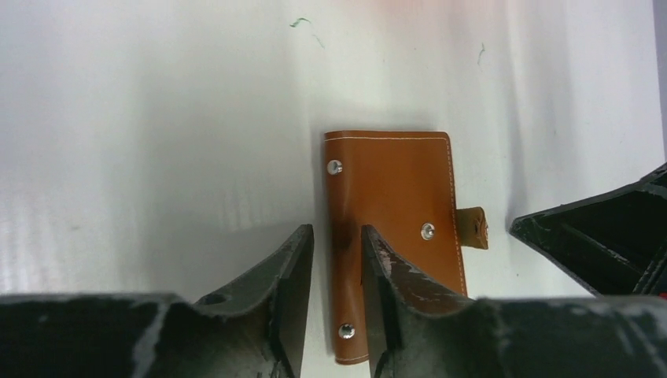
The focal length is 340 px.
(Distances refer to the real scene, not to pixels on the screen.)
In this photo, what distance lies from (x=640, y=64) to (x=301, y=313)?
1.475ft

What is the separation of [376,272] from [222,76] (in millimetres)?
94

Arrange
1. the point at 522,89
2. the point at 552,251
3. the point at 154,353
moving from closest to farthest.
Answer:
the point at 154,353
the point at 552,251
the point at 522,89

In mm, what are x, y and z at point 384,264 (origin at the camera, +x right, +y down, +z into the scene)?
(13, 21, 96)

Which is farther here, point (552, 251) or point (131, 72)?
point (552, 251)

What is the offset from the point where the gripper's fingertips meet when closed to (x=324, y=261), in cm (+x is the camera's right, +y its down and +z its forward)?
(-0.4, 1.3, 0.1)

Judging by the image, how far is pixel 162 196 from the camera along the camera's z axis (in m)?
0.12

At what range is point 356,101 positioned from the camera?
16.3 cm

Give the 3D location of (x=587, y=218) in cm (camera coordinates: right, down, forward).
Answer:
(13.9, 1.6, 18.9)

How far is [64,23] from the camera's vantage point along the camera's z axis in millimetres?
105

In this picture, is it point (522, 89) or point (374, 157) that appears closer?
point (374, 157)

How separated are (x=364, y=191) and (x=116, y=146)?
9.4 centimetres

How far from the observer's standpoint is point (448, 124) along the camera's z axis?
0.646 feet

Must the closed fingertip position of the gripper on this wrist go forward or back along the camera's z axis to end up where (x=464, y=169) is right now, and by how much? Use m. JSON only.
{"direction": "forward", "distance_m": 0.054}

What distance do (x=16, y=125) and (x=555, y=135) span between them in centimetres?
31.0

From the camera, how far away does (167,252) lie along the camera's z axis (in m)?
0.12

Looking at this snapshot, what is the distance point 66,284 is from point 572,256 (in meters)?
0.24

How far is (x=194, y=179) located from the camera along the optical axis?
0.12 metres

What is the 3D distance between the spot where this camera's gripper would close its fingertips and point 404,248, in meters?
0.04

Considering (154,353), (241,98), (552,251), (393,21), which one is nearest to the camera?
(154,353)

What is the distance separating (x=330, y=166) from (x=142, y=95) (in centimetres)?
7.5

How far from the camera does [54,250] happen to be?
0.337ft

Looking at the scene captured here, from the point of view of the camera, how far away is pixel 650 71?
14.71 inches

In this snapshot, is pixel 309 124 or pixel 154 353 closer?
pixel 154 353

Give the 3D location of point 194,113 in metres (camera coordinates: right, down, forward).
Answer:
(-0.053, -0.028, 0.125)

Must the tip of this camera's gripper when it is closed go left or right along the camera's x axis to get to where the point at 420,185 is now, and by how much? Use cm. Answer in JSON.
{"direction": "right", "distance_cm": 4.2}

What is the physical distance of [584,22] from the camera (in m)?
0.29
